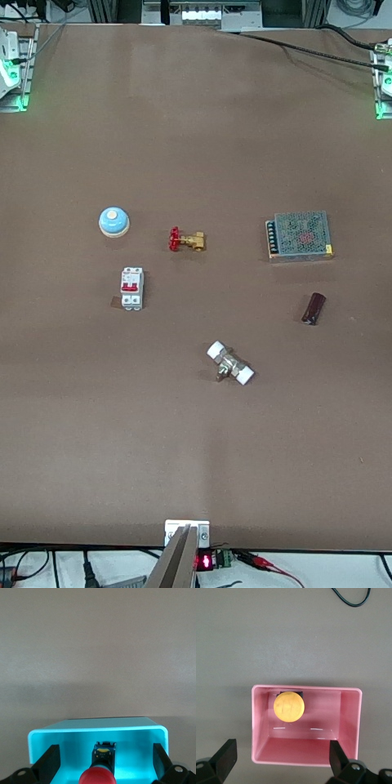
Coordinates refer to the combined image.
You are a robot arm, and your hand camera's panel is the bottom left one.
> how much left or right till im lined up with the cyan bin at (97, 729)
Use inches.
0.4 left
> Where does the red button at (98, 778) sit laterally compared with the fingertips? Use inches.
0.3 left
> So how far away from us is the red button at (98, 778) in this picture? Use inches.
6.1
